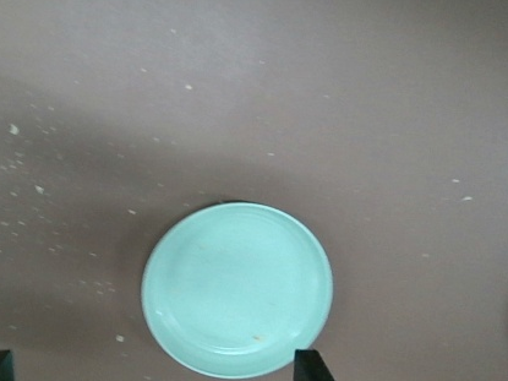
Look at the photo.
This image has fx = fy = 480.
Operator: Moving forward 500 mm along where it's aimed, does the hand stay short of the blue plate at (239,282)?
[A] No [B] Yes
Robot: A
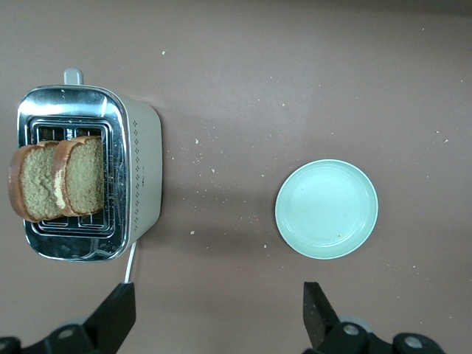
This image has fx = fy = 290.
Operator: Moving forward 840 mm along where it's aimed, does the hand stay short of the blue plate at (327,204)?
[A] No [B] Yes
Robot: A
